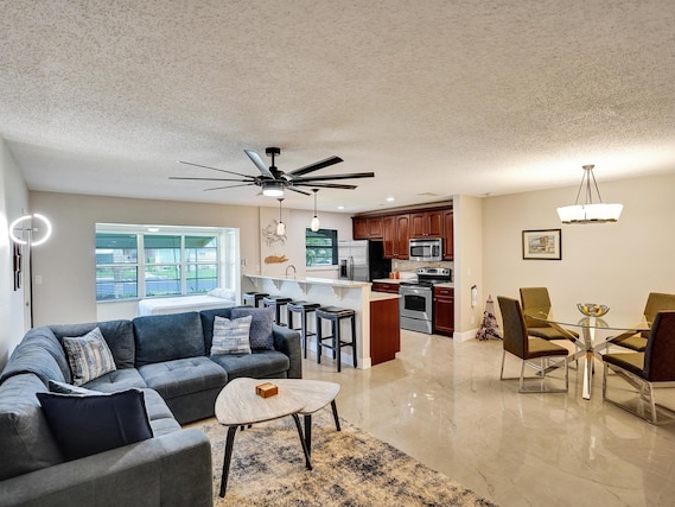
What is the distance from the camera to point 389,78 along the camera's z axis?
6.26 feet

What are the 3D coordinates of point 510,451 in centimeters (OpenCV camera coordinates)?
(126, 144, 278)

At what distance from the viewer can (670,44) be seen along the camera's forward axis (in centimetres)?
164

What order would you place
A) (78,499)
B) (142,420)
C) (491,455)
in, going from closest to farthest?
1. (78,499)
2. (142,420)
3. (491,455)

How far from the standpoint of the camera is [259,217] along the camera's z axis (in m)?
7.06

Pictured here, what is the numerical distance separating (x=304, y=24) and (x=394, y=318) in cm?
416

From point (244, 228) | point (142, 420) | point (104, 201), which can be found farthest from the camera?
point (244, 228)

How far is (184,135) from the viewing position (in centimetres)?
278

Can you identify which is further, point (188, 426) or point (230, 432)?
point (188, 426)

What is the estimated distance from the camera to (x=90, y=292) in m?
5.43

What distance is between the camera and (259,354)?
3.76 m

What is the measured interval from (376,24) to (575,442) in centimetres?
320

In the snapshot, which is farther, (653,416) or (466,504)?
(653,416)

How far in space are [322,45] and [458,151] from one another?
211cm

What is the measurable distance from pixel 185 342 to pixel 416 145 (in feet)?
9.41

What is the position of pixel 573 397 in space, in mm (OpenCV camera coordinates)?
(2330, 1421, 3797)

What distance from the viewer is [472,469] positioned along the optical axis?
254 centimetres

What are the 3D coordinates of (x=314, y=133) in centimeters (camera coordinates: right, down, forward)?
(-17, -88, 276)

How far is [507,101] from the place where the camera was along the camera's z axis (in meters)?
2.24

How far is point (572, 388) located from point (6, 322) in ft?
17.3

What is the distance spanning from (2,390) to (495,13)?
106 inches

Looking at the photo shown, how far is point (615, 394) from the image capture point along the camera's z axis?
3.84 metres

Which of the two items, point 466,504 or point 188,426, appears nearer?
point 466,504
